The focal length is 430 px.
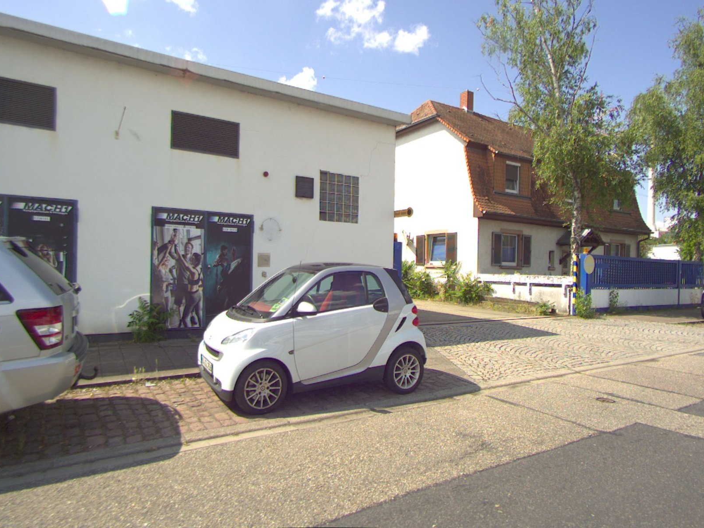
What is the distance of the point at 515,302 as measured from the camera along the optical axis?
15965 millimetres

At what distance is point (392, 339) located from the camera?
17.4 feet

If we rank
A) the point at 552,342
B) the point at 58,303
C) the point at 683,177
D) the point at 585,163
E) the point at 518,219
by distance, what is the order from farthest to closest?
the point at 683,177 → the point at 518,219 → the point at 585,163 → the point at 552,342 → the point at 58,303

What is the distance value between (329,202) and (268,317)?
16.6ft

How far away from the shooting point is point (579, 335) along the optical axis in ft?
32.3

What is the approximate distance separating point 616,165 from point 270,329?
594 inches

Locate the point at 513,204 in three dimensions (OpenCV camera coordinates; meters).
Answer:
(6.99, -2.48, 19.27)

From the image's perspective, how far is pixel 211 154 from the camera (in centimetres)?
784

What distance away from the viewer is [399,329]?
5.43 m

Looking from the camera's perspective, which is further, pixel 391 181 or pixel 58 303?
pixel 391 181

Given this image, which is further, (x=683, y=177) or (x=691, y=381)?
(x=683, y=177)

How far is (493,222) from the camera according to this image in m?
18.9

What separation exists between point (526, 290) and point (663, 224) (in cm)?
1047

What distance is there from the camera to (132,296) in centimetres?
712

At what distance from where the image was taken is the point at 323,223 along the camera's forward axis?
9112 millimetres

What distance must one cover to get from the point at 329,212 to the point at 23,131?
540 cm

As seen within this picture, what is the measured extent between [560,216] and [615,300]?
19.8 feet

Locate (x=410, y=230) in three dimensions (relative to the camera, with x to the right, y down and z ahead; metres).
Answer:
(2.86, -1.58, 21.65)

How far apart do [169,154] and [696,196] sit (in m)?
23.0

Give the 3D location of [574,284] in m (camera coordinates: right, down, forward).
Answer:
(7.28, 0.63, 14.62)

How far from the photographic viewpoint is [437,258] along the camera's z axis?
20.2 meters

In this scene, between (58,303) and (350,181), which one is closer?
(58,303)

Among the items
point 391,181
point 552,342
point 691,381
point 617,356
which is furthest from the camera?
point 391,181
